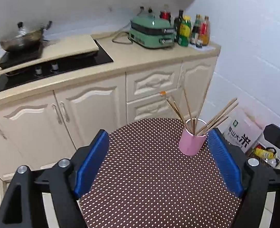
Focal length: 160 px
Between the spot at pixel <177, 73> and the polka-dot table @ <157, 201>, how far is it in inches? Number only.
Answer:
33.0
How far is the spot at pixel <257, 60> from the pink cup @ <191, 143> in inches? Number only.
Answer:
33.7
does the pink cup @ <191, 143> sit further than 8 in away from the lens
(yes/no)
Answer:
yes
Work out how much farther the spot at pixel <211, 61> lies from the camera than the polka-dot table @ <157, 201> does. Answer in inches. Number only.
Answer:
28.7
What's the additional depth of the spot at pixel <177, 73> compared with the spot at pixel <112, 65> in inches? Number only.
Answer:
8.8
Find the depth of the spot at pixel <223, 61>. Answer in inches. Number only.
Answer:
43.2
